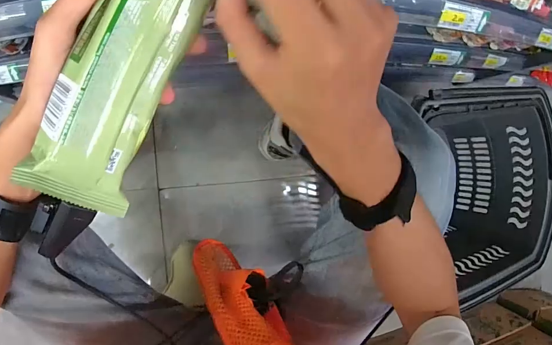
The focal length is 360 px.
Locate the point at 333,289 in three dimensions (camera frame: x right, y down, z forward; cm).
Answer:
(7.2, 13.6, 40.3)

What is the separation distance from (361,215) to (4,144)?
0.250 metres

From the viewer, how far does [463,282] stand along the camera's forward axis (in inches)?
25.16

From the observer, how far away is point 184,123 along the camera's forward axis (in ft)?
2.460

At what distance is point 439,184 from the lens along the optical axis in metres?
0.341

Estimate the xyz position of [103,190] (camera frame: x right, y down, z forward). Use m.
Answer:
(-0.098, 0.011, 0.188)

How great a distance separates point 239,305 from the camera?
0.410 metres

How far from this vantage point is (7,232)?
19.6cm

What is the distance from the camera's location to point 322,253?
1.322 feet

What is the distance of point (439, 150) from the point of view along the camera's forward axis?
0.344 m

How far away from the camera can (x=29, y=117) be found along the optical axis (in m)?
0.166

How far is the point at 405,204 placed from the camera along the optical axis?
0.818ft

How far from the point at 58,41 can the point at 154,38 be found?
0.175 feet

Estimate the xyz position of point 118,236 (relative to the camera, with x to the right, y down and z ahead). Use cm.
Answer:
(-34.5, 14.8, 73.5)
